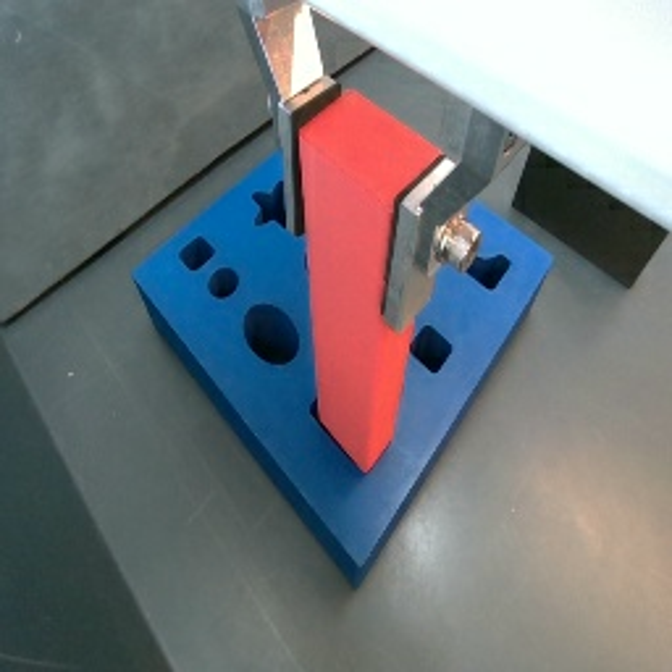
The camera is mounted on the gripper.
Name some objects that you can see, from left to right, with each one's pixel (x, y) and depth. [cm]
- blue shape sorter board: [227, 292]; 32.0 cm
- black block: [602, 229]; 35.0 cm

